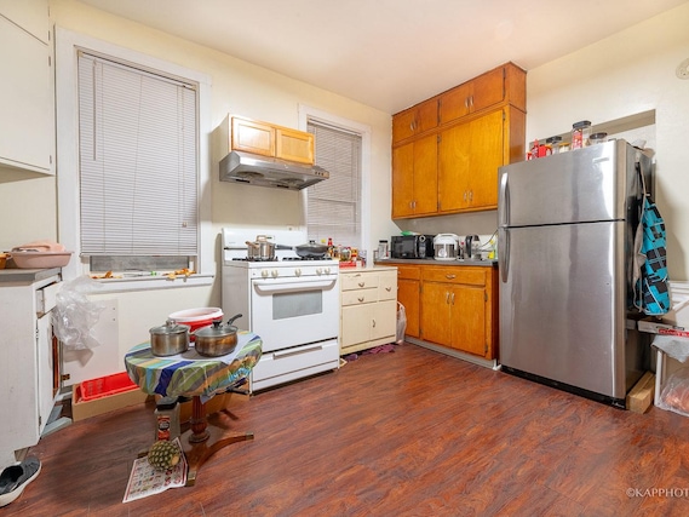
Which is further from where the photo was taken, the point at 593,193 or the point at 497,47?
the point at 497,47

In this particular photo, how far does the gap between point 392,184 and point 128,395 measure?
3376mm

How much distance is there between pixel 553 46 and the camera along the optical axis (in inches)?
109

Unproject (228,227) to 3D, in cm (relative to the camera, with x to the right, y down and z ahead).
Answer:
(-104, -28, 285)

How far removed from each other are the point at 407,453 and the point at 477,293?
1.63 metres

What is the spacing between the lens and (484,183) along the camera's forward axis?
311 centimetres

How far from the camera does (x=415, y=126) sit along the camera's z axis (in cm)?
377

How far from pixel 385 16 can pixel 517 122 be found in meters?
1.59

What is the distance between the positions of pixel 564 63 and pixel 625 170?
145 cm

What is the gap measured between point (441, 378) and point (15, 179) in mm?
3249

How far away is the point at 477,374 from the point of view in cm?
267

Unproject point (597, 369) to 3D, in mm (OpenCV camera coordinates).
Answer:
(1671, 737, 2175)

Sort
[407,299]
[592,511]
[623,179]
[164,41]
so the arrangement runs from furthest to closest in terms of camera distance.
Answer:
[407,299], [164,41], [623,179], [592,511]

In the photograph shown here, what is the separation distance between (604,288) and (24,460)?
3320 mm

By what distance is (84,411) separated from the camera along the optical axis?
1905mm

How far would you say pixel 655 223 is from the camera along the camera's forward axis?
7.04 feet

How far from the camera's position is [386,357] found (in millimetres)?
3066

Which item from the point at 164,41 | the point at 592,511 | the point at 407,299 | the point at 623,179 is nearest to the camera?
the point at 592,511

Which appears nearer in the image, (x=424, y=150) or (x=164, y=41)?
(x=164, y=41)

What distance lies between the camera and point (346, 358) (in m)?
3.03

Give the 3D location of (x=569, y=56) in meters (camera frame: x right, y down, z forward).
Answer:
(1.97, -1.77, 2.87)

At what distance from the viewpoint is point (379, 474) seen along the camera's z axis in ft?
4.86
